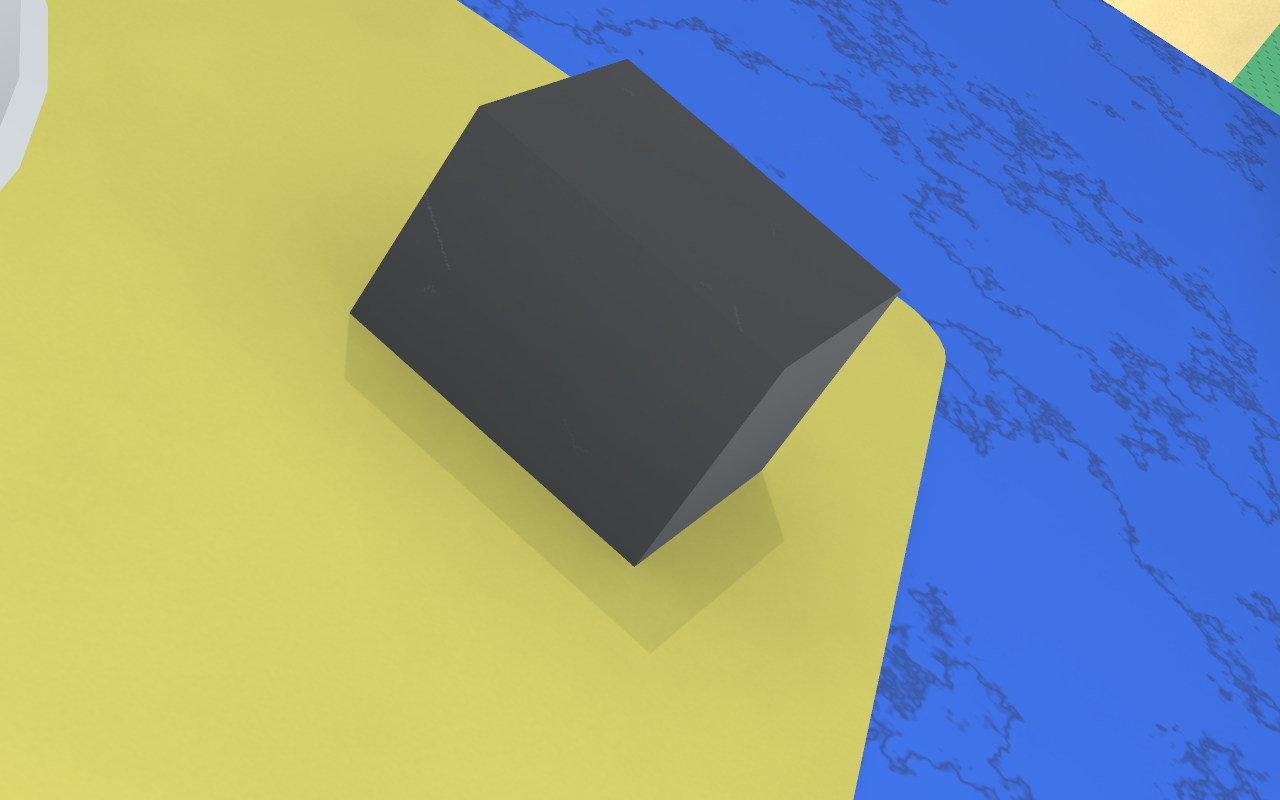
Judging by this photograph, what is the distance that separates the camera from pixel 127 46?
1.184 ft

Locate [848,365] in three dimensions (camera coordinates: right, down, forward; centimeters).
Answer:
(3.7, -0.6, 41.5)

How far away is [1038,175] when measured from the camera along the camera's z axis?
0.547 meters

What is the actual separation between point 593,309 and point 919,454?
0.333 feet

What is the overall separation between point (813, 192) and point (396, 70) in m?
0.099

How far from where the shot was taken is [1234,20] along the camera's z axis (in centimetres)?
82.8

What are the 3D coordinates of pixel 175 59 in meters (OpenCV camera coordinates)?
(-0.072, -0.053, 0.366)

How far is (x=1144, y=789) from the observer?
1.184 ft

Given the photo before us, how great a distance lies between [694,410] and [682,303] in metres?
0.015

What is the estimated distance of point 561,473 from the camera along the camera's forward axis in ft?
1.082

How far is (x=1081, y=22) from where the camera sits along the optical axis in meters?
0.665

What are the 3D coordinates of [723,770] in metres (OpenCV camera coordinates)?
(0.011, 0.048, 0.304)

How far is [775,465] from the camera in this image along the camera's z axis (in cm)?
37.3

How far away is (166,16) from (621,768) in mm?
153

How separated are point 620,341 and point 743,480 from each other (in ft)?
0.157

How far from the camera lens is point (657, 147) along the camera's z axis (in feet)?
1.121

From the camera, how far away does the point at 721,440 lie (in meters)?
0.318

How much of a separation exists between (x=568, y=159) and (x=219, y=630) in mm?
88
